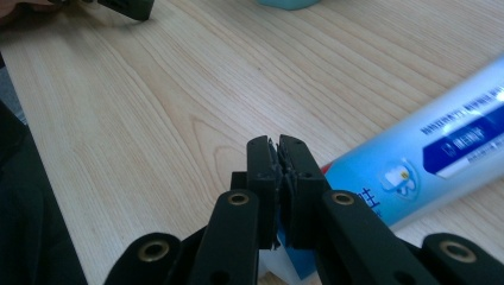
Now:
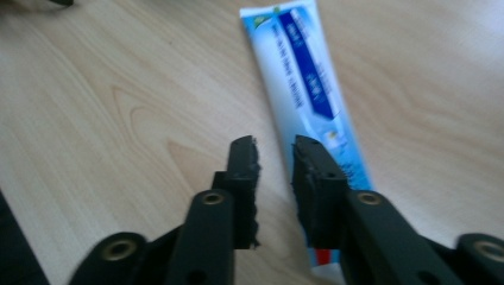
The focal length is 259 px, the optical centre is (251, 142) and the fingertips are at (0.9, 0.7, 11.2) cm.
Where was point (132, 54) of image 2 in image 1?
[214, 79]
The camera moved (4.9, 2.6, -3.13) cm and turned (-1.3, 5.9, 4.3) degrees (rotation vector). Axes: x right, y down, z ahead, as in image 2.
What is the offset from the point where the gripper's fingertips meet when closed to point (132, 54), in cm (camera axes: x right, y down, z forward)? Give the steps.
Same point in image 1: (214, 79)
Lens distortion: small
Without the rotation = (214, 79) rotated by (1.3, -5.9, -4.3) degrees = (181, 75)
Parallax in x = 181 - 132 = 49 px
Pixels from centre = 181 - 251 = -70 px
Depth = (focal length × move right - pixels from centre × move ahead) / parallax = (259 × 4.9 - (-70) × (-3.13)) / 49 = (1269.1 - 219.1) / 49 = 1050 / 49 = 21.4 cm
Right of the camera = (x - centre x) × depth / focal length = (132 - 251) × 21.4 / 259 = -9.8 cm
Down from the camera = (y - centre y) × depth / focal length = (54 - 142) × 21.4 / 259 = -7.3 cm
Offset = (right, down, depth) - fingertips = (-9.8, -7.3, 21.4) - (0.9, 0.7, 11.2) = (-10.7, -8.0, 10.2) cm
Would closing now pinch that exact spot? no
